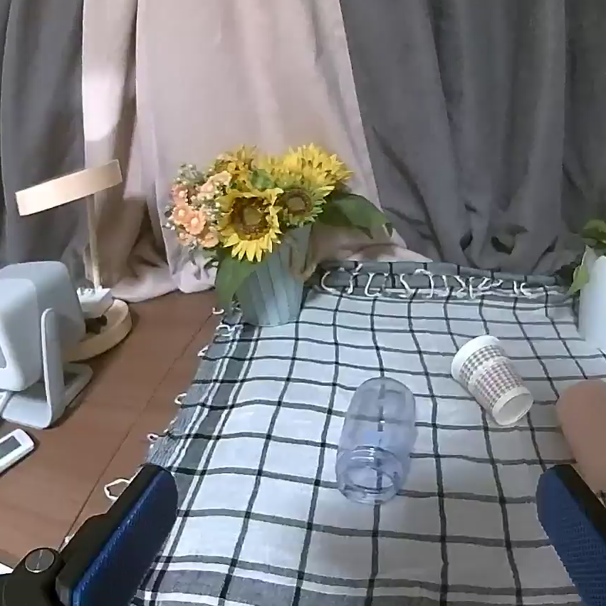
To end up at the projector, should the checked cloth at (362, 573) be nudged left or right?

Left.

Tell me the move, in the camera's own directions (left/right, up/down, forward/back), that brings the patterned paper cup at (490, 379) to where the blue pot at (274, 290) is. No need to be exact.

Left by 28 cm; up by 12 cm; forward by 17 cm.

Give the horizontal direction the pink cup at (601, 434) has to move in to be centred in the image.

Left.

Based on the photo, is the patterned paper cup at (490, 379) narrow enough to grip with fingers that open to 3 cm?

No.

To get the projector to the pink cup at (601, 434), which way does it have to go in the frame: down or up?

Down.

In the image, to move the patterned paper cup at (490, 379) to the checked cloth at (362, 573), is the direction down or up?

Down.

